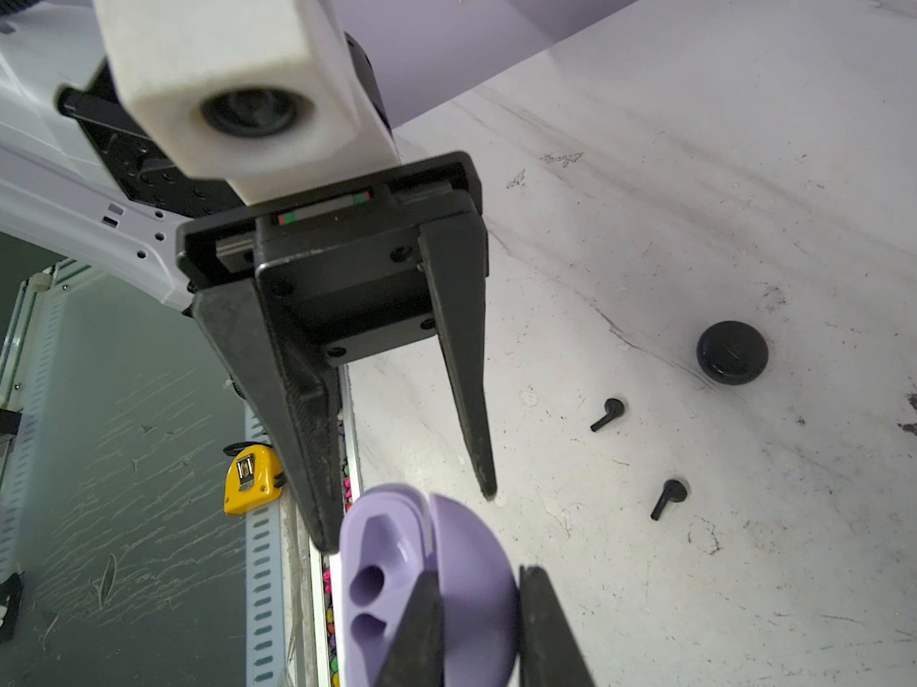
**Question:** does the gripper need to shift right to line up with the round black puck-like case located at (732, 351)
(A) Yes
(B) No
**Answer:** A

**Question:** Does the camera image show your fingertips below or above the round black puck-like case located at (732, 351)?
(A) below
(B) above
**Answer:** A

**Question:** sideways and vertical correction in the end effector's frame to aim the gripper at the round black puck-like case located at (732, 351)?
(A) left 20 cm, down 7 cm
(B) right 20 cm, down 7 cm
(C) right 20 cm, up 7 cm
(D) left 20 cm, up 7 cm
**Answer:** B

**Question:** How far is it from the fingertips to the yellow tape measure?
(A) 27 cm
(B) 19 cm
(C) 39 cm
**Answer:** C

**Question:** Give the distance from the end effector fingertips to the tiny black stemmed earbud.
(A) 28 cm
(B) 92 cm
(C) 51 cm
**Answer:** A

